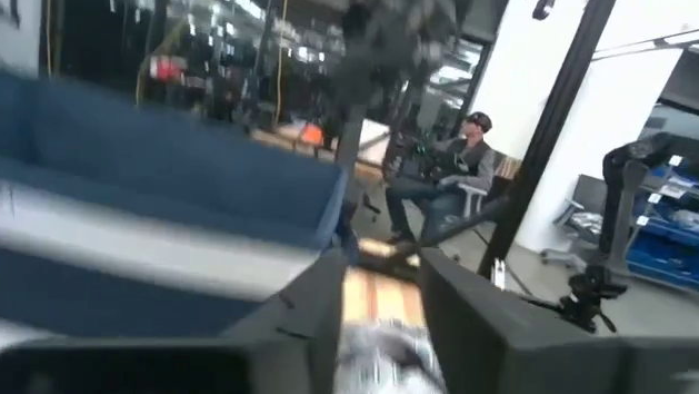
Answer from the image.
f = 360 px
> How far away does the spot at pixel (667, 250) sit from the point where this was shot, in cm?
407.6
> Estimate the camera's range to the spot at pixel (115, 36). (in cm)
391.5
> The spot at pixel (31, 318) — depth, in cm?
20.1
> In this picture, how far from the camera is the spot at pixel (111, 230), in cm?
17.5
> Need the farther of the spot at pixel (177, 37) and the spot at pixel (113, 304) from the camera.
spot at pixel (177, 37)
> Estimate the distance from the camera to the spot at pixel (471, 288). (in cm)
7.7
